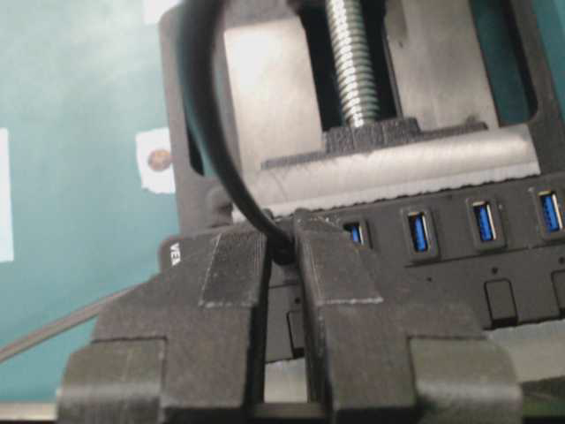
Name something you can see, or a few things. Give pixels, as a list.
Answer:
- small black USB plug (280,250)

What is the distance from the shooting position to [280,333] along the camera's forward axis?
0.598 feet

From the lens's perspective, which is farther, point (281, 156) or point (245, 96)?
point (245, 96)

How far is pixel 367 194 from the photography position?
0.190 m

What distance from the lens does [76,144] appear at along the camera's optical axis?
26.4cm

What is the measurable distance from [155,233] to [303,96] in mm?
88

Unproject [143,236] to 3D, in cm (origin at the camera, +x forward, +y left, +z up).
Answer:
(25.2, 6.0, -0.7)

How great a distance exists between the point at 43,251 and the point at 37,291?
1.8 centimetres

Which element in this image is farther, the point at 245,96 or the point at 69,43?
the point at 69,43

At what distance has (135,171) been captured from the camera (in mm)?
258

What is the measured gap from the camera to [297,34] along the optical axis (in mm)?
230

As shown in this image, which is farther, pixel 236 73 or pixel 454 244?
pixel 236 73

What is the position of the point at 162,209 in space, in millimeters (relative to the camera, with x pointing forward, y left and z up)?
(254, 51, 4)

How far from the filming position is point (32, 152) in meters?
0.266

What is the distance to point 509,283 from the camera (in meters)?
0.179

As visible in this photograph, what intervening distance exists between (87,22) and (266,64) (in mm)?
103

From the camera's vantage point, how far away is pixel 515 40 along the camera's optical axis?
247 millimetres

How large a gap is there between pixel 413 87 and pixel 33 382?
0.199 m
